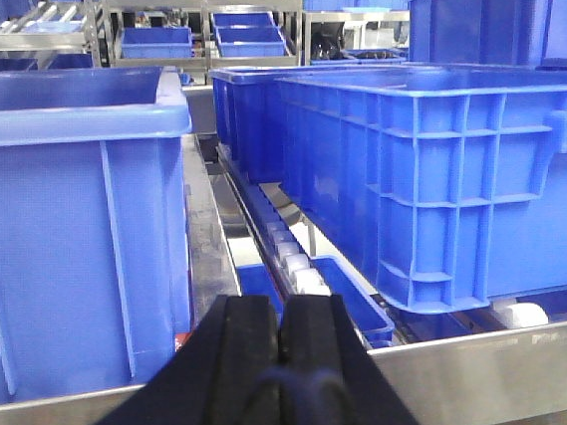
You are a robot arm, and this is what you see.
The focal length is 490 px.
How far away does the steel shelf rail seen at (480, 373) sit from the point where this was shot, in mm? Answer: In this image, the depth of the steel shelf rail seen at (480, 373) is roughly 313 millimetres.
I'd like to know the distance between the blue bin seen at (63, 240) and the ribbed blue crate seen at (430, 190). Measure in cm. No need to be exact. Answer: In the real scene, the blue bin seen at (63, 240) and the ribbed blue crate seen at (430, 190) are separated by 24 centimetres, point to point.
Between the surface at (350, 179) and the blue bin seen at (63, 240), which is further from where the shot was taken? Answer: Between the blue bin seen at (63, 240) and the surface at (350, 179), the greater distance from the camera belongs to the surface at (350, 179).
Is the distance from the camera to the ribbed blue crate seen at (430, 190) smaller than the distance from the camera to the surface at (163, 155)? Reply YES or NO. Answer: NO
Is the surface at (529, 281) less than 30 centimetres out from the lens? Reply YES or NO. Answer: NO
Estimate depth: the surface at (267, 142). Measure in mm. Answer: In camera coordinates, the surface at (267, 142) has a depth of 714 millimetres.
